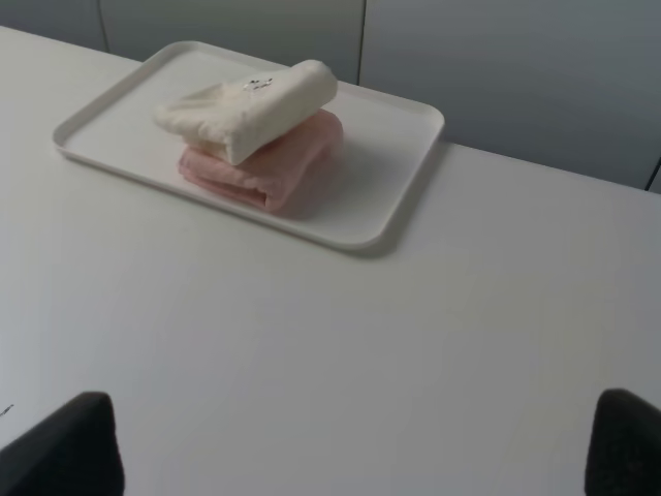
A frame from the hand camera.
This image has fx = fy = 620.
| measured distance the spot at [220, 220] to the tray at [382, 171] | 18.6 cm |
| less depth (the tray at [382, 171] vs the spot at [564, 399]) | the spot at [564, 399] |
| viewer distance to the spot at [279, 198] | 59.9 cm |
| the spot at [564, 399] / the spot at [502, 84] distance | 42.7 cm |
